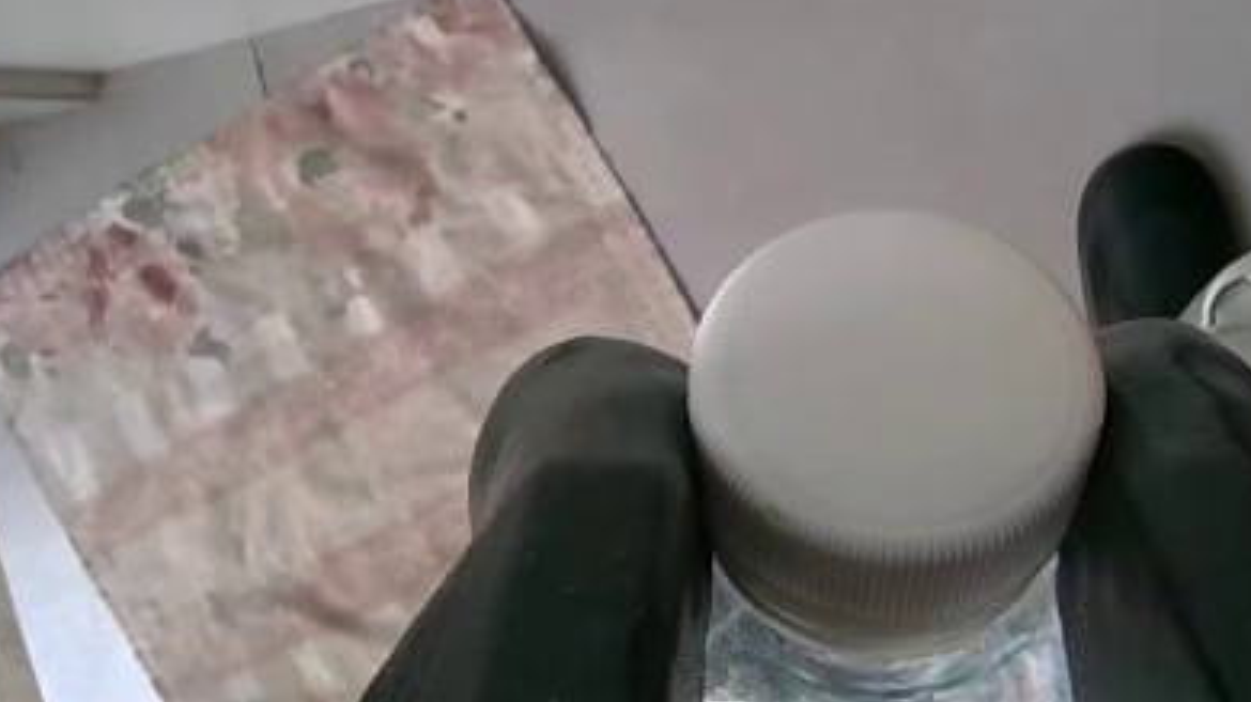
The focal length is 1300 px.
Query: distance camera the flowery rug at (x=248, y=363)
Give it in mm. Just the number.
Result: 732
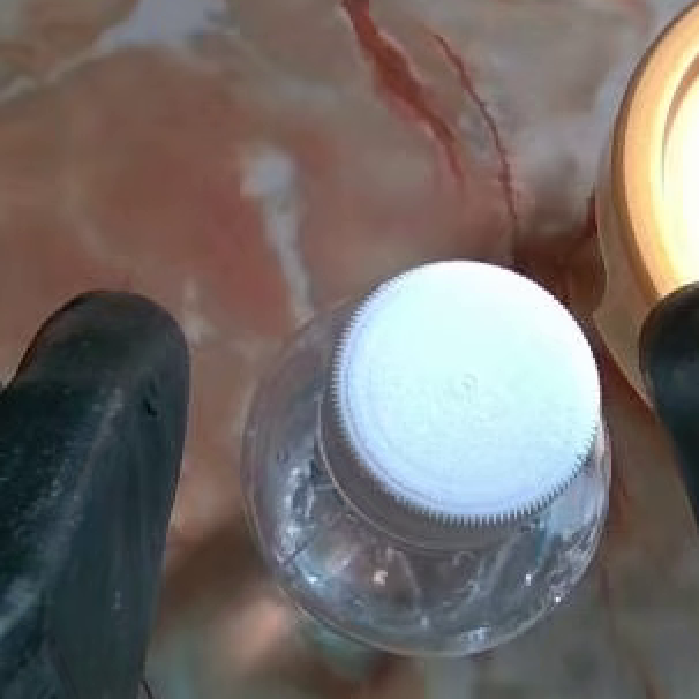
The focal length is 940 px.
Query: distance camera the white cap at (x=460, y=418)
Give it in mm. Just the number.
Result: 97
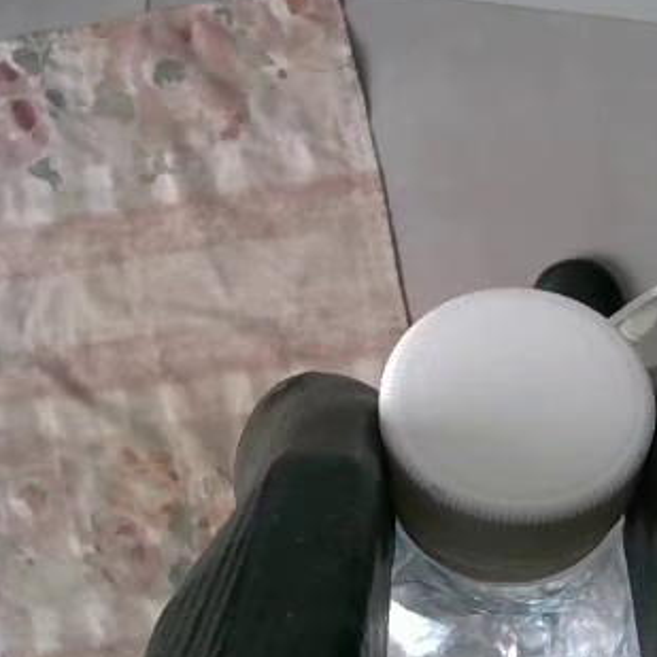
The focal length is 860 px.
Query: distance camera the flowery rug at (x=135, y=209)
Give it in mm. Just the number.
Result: 665
